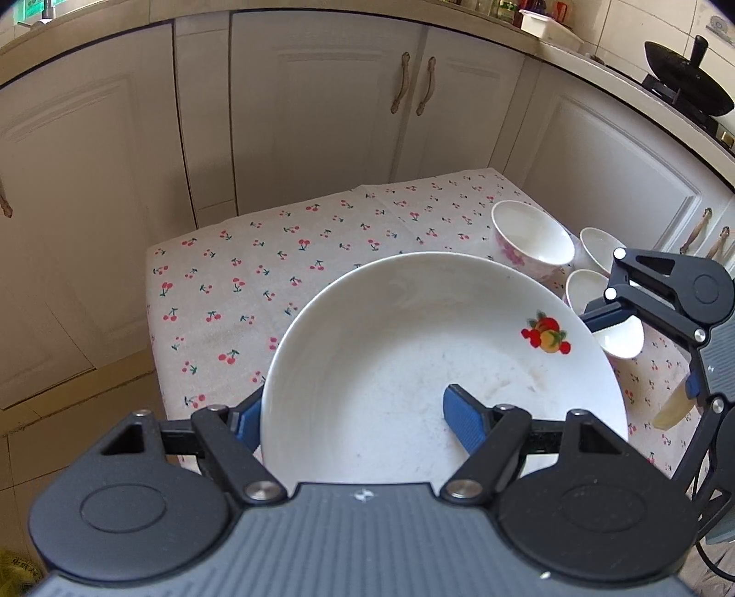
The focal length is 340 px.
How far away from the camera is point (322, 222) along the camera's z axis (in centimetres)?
38.7

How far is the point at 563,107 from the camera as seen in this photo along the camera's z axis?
0.665 m

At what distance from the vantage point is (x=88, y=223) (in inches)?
17.38

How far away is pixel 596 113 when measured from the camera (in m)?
0.591

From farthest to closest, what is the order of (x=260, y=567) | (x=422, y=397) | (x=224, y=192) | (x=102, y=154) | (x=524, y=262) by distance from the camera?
1. (x=224, y=192)
2. (x=102, y=154)
3. (x=524, y=262)
4. (x=422, y=397)
5. (x=260, y=567)

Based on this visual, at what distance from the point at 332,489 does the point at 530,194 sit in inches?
40.55

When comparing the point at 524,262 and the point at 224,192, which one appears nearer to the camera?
the point at 524,262

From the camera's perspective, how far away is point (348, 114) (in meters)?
0.601

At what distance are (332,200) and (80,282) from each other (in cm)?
53.0

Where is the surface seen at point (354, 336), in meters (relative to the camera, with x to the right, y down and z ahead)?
(-0.004, 0.013, 0.162)

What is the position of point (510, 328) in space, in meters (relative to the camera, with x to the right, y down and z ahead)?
(0.082, 0.011, 0.180)

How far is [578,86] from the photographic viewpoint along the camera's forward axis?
595mm

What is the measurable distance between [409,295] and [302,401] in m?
0.075

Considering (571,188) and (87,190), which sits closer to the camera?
(87,190)

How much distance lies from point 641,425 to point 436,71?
74.1 cm

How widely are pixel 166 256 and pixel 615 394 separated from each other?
40.4 centimetres

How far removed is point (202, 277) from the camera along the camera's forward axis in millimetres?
312

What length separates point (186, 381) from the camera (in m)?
0.246

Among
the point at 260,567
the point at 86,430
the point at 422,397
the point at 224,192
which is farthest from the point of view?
the point at 86,430

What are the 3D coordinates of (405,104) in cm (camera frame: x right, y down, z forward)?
(9.0, -44.2, 64.2)

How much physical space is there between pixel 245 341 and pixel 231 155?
41.9 cm

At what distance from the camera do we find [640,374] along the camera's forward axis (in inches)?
12.08

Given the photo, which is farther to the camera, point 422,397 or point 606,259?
point 606,259
